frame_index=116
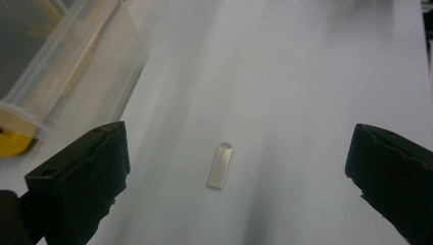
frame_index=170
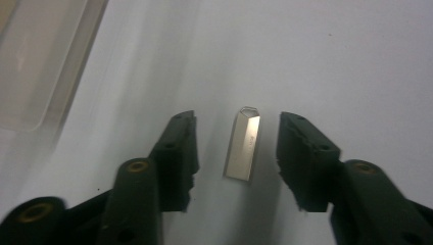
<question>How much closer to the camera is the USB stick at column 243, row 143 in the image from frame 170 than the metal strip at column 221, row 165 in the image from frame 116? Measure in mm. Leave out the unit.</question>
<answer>66</answer>
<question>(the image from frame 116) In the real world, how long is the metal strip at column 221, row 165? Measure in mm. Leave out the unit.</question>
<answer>39</answer>
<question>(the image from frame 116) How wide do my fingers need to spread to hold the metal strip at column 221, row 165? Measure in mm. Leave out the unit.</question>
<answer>14</answer>
